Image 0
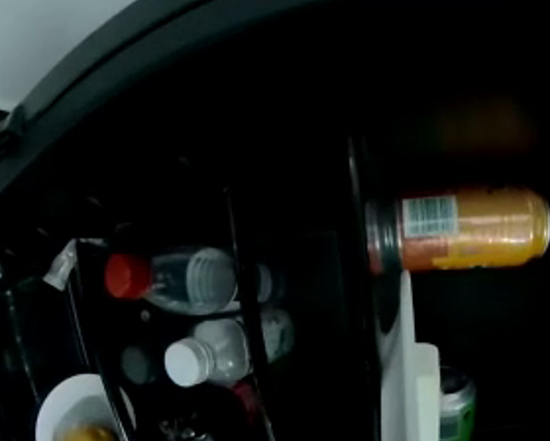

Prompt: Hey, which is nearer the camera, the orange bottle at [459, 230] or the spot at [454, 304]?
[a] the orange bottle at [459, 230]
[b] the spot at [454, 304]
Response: a

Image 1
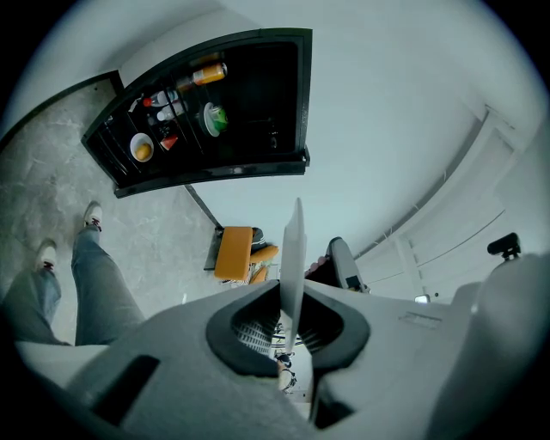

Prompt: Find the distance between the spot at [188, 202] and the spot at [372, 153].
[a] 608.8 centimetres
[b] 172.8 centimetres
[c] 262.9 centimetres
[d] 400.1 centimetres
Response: b

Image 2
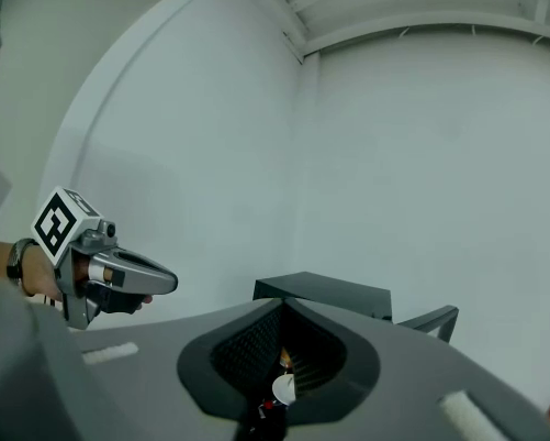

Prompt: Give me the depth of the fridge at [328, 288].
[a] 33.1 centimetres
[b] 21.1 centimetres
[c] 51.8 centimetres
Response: c

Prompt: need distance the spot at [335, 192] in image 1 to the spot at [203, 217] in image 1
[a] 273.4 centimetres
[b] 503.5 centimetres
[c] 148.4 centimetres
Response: c

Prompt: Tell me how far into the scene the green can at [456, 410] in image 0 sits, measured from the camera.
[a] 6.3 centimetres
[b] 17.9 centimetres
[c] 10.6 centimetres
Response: b

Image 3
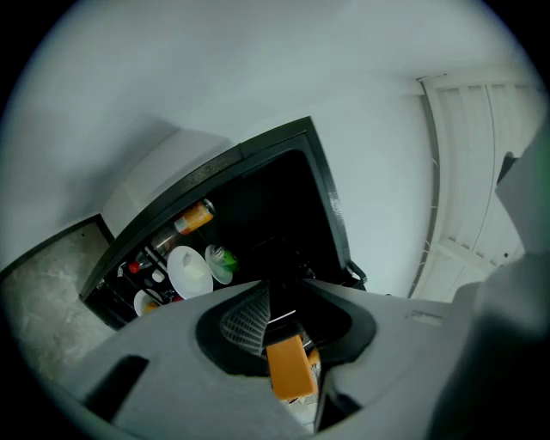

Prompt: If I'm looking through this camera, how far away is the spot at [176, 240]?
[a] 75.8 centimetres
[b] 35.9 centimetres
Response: b

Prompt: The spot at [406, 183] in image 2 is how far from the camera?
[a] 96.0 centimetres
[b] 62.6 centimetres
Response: b

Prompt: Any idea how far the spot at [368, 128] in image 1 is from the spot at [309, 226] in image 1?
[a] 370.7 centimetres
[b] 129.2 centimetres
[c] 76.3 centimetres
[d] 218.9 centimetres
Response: b

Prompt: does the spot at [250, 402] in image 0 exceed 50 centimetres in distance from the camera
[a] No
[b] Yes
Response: a

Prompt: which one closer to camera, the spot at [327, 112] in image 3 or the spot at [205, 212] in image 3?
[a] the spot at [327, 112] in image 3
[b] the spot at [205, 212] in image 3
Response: b

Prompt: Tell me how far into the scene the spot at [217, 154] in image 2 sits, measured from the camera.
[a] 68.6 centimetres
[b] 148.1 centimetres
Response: a

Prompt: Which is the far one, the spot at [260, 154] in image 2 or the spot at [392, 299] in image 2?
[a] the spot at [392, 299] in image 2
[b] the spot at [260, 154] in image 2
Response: b

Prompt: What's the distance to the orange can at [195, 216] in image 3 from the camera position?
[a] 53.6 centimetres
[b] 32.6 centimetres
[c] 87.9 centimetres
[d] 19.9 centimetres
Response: b

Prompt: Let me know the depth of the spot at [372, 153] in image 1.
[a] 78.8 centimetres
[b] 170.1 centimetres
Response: a

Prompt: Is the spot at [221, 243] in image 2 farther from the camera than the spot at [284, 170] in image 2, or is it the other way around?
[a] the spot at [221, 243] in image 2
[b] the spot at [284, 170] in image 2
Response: b

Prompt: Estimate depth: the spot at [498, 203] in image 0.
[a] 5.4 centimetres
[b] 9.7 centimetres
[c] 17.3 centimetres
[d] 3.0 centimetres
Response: c

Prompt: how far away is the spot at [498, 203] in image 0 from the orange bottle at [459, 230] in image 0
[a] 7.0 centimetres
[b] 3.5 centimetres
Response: b

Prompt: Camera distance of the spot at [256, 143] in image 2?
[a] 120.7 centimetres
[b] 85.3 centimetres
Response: b

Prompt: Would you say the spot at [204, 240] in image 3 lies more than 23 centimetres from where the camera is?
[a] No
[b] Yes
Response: b

